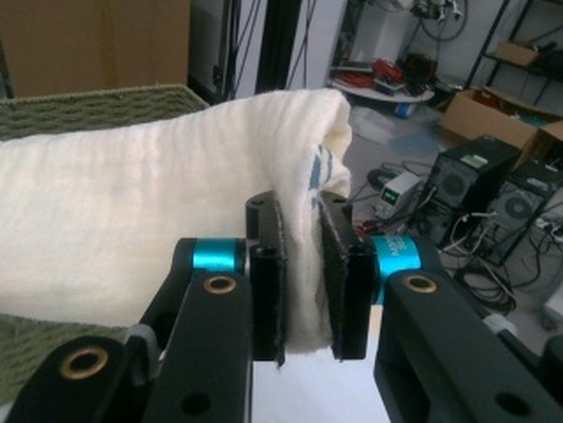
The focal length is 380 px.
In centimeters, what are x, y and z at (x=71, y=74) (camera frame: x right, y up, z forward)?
(-89.0, 57.7, 155.0)

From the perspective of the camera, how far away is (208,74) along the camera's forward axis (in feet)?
7.292

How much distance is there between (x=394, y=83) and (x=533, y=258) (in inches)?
59.74

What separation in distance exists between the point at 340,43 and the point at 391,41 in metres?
0.372

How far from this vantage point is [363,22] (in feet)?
8.978

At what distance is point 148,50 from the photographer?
170.9cm

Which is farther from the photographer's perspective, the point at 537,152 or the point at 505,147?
the point at 537,152

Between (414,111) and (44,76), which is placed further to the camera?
(414,111)

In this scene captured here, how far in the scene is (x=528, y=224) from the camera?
55.99 inches

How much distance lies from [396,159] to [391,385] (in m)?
2.255

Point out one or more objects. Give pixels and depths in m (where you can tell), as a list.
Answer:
- basket (16,110): 0.378 m
- towel (78,231)

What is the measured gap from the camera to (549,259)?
1671 mm

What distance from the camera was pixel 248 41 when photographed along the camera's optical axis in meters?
1.329

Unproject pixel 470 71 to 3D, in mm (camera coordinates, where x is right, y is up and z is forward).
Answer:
(1347, 1001, 2817)

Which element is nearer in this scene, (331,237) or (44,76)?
(331,237)

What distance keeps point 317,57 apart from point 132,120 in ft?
6.661

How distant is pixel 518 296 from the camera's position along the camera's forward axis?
1460mm

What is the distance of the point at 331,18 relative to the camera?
85.30 inches
